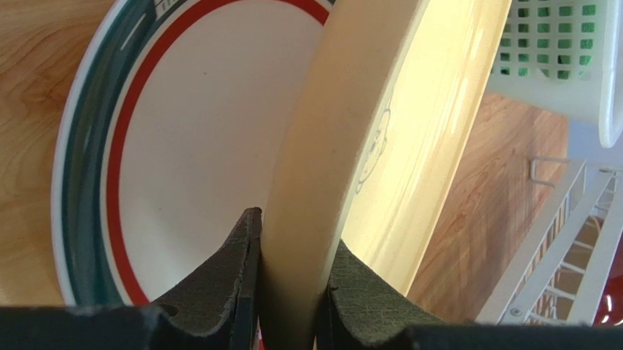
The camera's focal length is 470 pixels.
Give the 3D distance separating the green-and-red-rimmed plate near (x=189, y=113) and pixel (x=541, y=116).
53.6 cm
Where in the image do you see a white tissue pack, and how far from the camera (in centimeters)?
I can't answer that: there isn't a white tissue pack in the photo.
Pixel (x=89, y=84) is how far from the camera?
Roughly 12.3 cm.
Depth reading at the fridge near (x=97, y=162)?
I can't find the fridge in this picture.
